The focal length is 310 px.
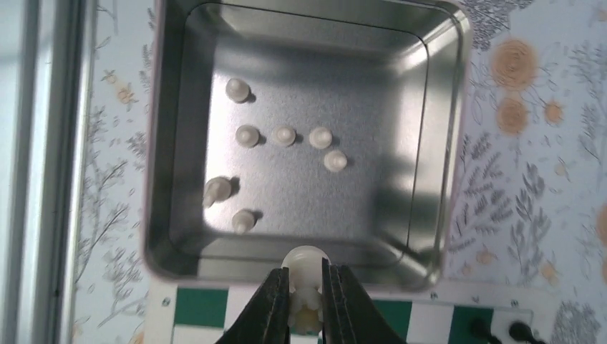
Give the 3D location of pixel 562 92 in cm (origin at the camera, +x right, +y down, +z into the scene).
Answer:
(21.6, -6.9, 25.5)

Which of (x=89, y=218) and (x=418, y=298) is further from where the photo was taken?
(x=418, y=298)

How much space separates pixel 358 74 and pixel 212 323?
0.218m

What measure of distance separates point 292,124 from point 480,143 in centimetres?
15.5

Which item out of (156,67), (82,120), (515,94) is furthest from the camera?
(515,94)

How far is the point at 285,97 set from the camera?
8.82 inches

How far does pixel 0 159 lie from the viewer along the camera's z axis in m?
0.204

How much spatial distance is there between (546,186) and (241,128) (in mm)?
258

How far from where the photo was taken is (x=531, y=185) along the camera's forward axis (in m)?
0.258

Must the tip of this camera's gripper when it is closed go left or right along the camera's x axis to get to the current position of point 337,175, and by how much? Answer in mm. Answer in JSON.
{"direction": "right", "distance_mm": 23}

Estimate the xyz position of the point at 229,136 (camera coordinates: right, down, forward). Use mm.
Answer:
(-54, -27, 221)

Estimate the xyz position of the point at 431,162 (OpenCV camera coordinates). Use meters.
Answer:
(0.090, -0.009, 0.218)

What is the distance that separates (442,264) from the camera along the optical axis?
19.3 cm

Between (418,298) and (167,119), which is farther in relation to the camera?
(418,298)

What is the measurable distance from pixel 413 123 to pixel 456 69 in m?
0.051

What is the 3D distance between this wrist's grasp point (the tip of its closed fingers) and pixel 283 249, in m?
0.140

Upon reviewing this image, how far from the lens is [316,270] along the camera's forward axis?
0.097m

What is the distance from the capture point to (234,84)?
0.692 ft

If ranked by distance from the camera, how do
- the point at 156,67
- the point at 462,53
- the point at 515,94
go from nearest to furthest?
the point at 156,67, the point at 462,53, the point at 515,94

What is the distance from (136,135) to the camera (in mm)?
218

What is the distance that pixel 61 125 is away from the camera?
0.212 metres

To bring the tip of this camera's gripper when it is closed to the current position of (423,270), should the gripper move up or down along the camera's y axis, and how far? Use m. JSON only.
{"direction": "down", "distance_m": 0.031}

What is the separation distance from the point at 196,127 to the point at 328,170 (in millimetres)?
100

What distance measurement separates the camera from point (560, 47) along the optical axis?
0.829ft

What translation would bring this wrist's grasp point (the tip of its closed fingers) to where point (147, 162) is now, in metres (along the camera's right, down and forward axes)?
(-0.091, -0.041, 0.078)

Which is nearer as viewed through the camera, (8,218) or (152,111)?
(152,111)

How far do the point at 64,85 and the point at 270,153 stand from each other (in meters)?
0.150
